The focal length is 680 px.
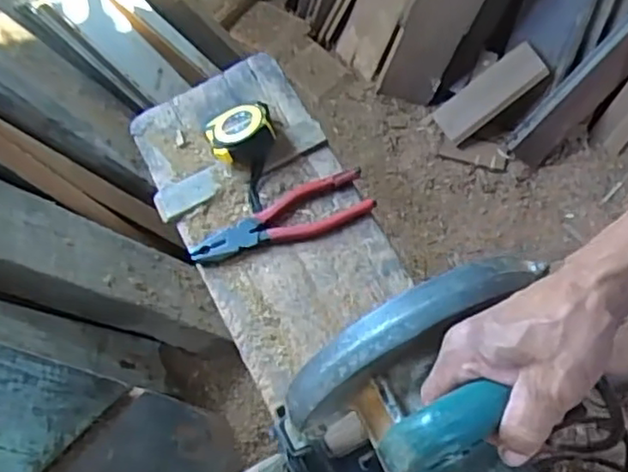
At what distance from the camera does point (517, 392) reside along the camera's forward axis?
37.8 cm

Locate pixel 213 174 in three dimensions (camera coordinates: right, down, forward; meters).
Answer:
(-0.107, -0.065, 0.733)

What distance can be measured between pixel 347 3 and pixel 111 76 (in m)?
0.568

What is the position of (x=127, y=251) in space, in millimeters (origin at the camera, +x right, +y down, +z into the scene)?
(-272, 24, 1003)

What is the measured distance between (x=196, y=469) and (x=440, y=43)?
2.850ft

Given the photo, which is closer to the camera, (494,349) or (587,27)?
(494,349)

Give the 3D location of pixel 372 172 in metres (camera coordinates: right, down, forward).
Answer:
(0.115, -0.122, 1.329)

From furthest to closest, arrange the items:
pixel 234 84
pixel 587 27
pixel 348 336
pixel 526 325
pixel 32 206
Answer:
pixel 587 27 → pixel 32 206 → pixel 234 84 → pixel 348 336 → pixel 526 325

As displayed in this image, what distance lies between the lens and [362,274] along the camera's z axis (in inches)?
26.75

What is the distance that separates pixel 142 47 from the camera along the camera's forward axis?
107.9cm

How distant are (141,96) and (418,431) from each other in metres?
0.866

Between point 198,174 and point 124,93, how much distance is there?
1.384 ft

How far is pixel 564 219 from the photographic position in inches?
51.64

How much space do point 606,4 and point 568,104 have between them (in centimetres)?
18.4

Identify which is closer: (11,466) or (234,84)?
(11,466)

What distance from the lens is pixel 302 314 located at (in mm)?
671

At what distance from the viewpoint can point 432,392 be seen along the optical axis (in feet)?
1.355

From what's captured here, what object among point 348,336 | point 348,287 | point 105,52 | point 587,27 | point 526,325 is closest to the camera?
point 526,325

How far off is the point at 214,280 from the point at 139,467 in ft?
1.137

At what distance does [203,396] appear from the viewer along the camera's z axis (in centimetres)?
113.5

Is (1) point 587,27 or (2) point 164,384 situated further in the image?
(1) point 587,27

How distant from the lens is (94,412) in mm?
813

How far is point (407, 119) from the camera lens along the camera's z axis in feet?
4.432
